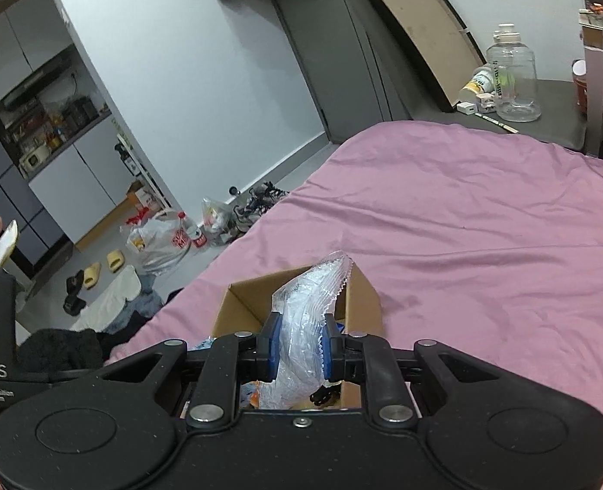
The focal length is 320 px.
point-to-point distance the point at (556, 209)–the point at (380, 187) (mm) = 288
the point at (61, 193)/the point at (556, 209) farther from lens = point at (61, 193)
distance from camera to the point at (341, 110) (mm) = 1544
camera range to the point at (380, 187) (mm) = 522
